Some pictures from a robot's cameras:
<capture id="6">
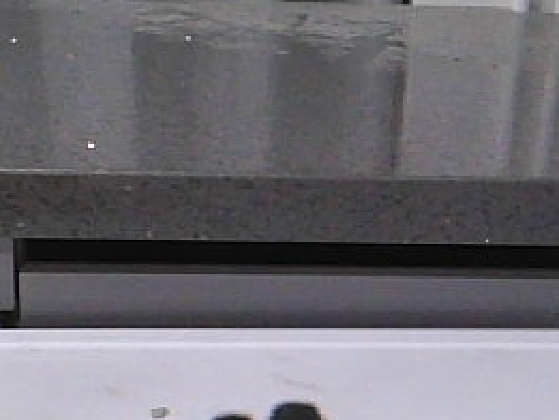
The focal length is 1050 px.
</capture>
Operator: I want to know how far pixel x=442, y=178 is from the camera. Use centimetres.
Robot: 58.2 cm
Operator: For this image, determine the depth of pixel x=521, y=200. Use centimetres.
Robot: 58.8 cm
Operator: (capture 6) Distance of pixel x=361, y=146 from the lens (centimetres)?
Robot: 63.1 cm
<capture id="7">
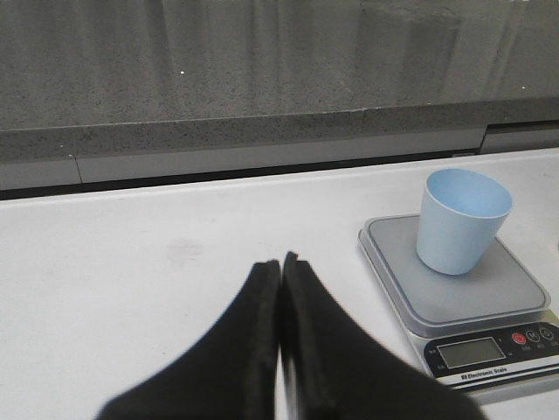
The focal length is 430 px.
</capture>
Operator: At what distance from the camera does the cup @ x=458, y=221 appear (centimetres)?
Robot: 37.0 cm
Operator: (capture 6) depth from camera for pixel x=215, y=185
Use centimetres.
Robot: 57.0 cm
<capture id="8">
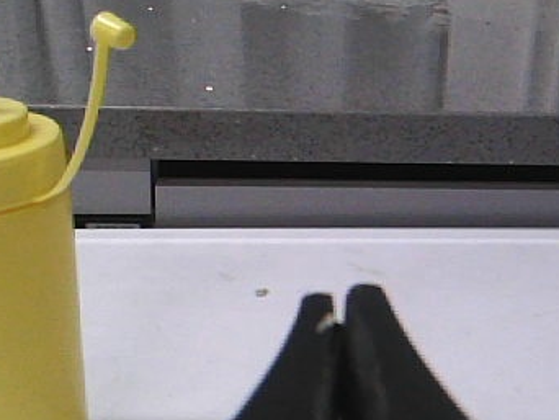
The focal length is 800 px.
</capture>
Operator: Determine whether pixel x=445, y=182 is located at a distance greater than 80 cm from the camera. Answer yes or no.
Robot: no
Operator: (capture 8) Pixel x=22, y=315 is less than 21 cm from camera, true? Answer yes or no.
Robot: no
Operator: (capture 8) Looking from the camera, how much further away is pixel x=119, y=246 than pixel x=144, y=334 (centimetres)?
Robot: 10.3 cm
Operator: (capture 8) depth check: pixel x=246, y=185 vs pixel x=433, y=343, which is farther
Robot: pixel x=246, y=185
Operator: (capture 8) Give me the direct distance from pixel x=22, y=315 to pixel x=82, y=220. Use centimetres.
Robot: 31.9 cm
